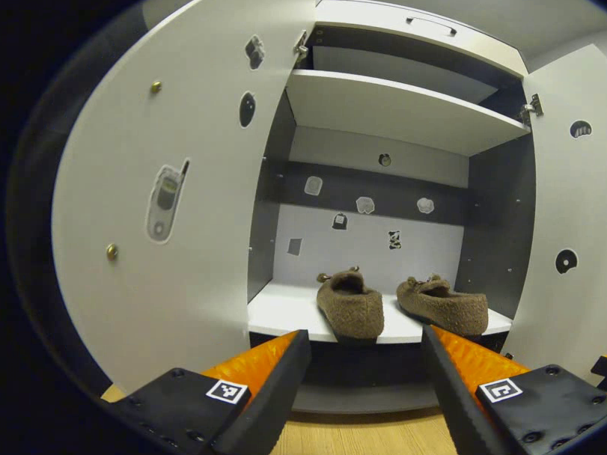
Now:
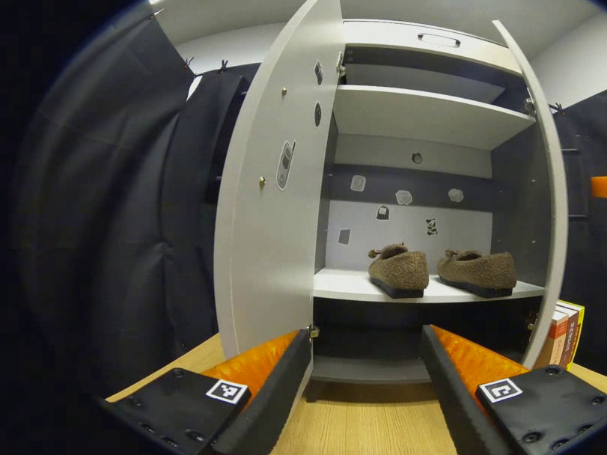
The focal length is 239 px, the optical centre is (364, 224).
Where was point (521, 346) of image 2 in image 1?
hidden
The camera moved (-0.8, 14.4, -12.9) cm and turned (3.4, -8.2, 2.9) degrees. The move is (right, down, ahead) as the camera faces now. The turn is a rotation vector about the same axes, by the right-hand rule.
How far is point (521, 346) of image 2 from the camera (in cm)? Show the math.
Same point in image 1: hidden, so can't triangulate
Depth by eye ≈ 39.1 cm
